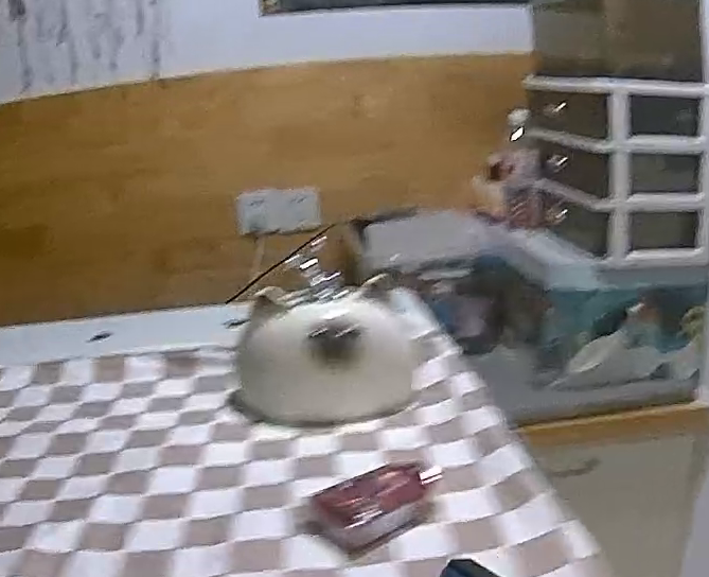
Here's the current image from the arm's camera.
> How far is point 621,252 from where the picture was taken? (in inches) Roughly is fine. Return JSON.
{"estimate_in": 49}
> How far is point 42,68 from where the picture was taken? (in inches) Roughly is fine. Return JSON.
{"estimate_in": 62}
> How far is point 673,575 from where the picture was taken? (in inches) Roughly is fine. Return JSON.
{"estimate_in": 56}
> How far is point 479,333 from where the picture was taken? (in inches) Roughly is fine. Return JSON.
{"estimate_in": 58}
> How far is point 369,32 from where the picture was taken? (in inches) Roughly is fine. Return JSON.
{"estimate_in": 66}
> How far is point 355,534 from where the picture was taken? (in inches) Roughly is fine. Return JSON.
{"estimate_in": 21}
